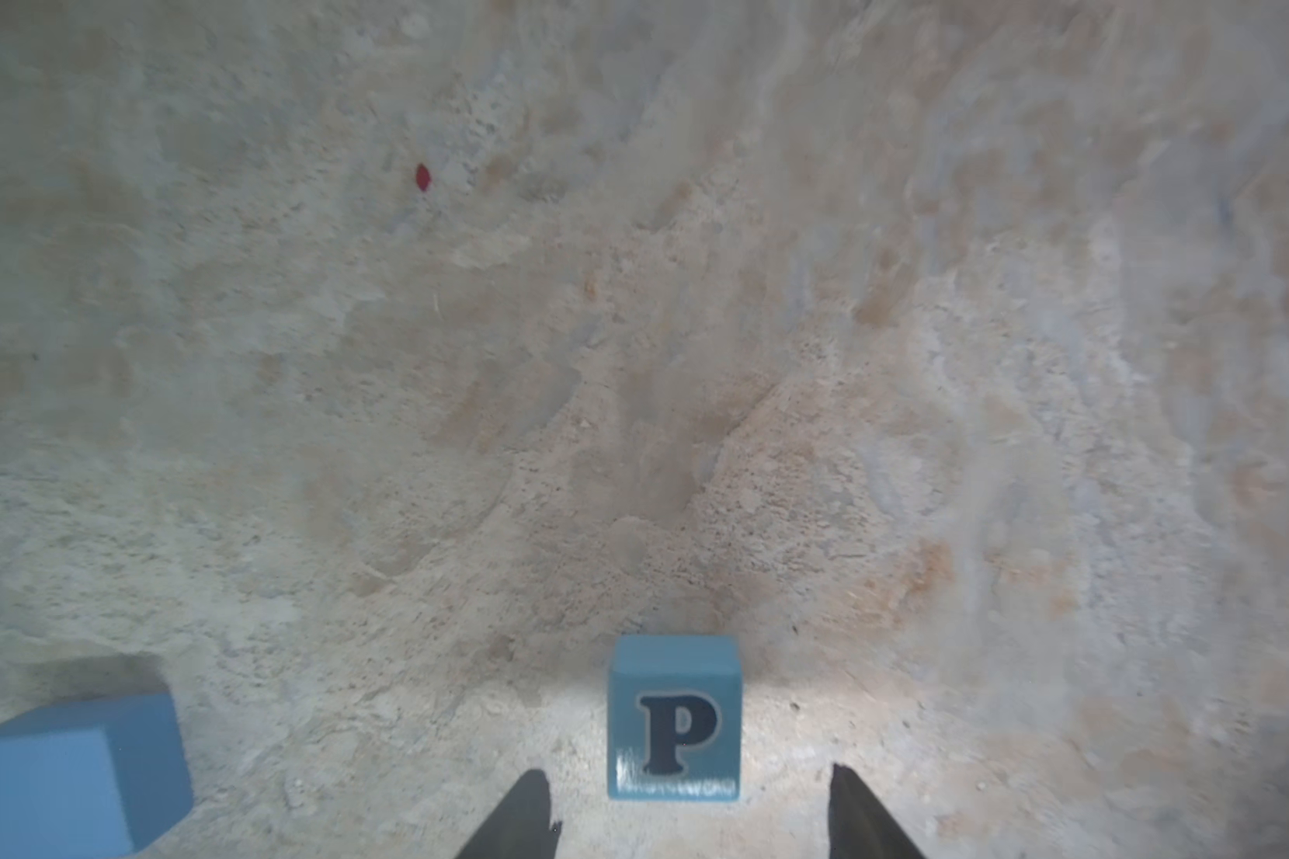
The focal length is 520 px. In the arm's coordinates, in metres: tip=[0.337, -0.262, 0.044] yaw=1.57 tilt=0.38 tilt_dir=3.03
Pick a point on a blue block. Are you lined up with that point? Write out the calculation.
Blue block: at (80, 768)
Where the gripper would land: (694, 739)
Offset right in the picture ≈ -0.128 m
Offset up in the picture ≈ -0.006 m
Picture right, in the arm's axes = (cos(yaw), sin(yaw)) = (cos(1.57), sin(1.57)) = (0.001, 1.000)
Picture up, in the arm's axes = (-sin(yaw), cos(yaw)) = (-1.000, 0.001)
Move = offset right × picture right + offset up × picture up = -0.128 × (0.001, 1.000) + (-0.006) × (-1.000, 0.001) = (0.006, -0.128) m
New position = tip + move = (0.337, -0.262) + (0.006, -0.128) = (0.343, -0.390) m
Length of the move = √(0.006² + (-0.128)²) = 0.128 m
Lined up (within 0.02 m)? 0.128 ≥ 0.02, so no
